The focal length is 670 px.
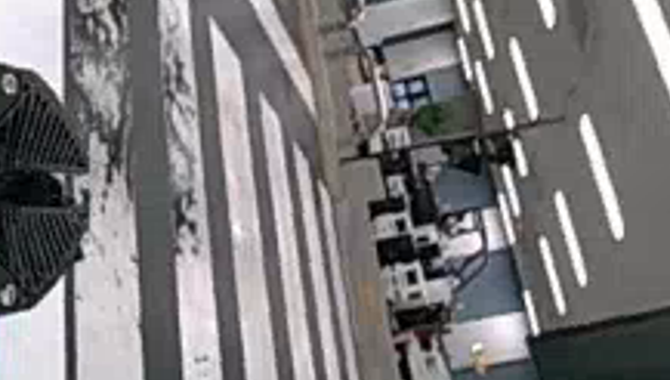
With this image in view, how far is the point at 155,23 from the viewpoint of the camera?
9.775 feet

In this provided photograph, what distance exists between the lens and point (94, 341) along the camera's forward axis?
75.81 inches

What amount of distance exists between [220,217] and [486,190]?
7656 millimetres

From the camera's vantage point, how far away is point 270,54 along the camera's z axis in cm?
543.4

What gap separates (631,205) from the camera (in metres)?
5.900

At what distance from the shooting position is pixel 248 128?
4.187 meters

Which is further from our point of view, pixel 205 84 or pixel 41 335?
pixel 205 84

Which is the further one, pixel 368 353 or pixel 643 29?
pixel 368 353

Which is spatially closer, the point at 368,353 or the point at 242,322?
the point at 242,322

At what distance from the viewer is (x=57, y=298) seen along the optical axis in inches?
18.36

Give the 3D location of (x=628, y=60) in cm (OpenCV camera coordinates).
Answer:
(221.1, -98.5, 517.4)

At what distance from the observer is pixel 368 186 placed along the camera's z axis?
744.7 cm

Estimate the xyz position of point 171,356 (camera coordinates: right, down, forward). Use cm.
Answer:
(-59.8, 60.6, 241.3)

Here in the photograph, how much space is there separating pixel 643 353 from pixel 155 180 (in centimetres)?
183.0

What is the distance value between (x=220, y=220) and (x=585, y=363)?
212.4 centimetres

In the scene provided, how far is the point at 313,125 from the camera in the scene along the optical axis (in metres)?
6.776

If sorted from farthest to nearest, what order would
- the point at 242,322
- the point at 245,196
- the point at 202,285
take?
the point at 245,196 → the point at 242,322 → the point at 202,285

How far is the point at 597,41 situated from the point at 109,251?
4.918 m

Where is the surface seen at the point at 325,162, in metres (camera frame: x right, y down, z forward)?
(-0.109, -0.288, 6.918)

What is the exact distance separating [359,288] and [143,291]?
509.1 cm

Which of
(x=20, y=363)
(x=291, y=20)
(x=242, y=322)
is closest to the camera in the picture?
(x=20, y=363)

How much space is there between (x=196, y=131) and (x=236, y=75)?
3.370ft

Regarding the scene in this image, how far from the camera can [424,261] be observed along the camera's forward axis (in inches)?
394.09
